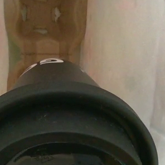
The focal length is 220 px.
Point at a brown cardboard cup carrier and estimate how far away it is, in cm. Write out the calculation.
Pixel: (43, 15)
Edges: (5, 26), (85, 23)
Apparent size = sqrt((85 - 5)^2 + (26 - 23)^2) = 80 px
Physical size ≈ 10.4 cm
Depth = focal length * physical size / apparent size = 220 * 10.4 / 80 = 28.6 cm
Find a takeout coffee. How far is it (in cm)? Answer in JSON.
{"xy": [57, 144], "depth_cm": 7.4}
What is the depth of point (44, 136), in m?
0.071
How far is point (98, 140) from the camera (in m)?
0.072
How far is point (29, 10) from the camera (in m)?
0.304
